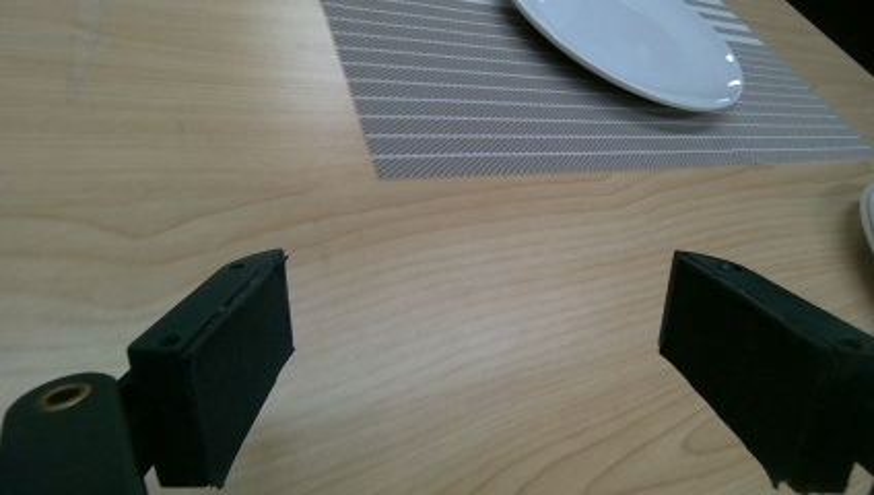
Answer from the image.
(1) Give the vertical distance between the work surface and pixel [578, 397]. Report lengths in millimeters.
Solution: 0 mm
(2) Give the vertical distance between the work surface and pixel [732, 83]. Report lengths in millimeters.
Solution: 16 mm
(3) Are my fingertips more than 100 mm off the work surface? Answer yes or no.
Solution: no
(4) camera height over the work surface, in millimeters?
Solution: 143 mm
